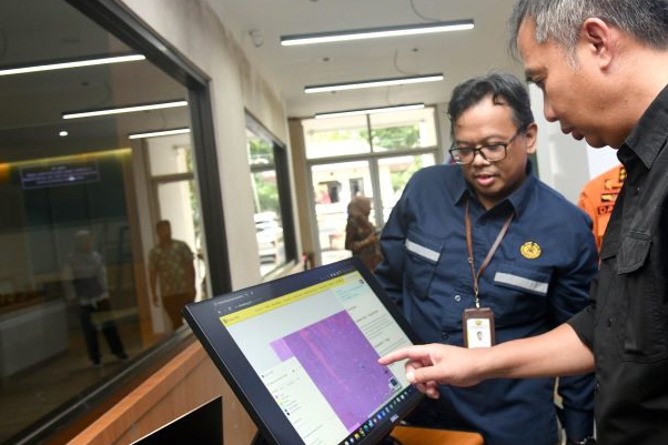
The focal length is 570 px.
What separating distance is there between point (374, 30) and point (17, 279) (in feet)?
11.5

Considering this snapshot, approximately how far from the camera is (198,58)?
11.9ft

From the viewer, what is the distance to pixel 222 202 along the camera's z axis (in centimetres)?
384

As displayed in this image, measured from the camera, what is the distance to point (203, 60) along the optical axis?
3.78 m

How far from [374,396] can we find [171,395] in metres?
1.66

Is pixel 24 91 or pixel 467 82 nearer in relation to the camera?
pixel 467 82

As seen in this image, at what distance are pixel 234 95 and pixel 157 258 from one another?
1715 millimetres

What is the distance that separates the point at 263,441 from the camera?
0.99 m

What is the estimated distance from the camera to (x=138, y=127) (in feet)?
11.9

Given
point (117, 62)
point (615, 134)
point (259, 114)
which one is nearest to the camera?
point (615, 134)

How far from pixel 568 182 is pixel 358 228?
278cm

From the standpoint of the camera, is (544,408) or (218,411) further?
(544,408)

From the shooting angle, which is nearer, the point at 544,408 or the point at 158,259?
the point at 544,408

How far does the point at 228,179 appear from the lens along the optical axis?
403 cm

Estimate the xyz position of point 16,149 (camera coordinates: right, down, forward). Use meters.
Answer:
(-1.14, -0.27, 2.11)

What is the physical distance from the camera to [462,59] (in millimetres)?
7642

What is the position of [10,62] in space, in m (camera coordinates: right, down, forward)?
(-1.25, -0.62, 2.26)

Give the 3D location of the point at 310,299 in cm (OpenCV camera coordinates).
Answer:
(-4, 14, 103)

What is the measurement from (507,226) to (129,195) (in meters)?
2.51

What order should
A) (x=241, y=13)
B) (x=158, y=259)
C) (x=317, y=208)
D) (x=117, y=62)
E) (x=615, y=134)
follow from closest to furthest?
(x=615, y=134)
(x=117, y=62)
(x=158, y=259)
(x=241, y=13)
(x=317, y=208)

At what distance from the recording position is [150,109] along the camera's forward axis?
145 inches

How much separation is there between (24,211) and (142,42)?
3.39 feet

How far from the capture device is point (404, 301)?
153cm
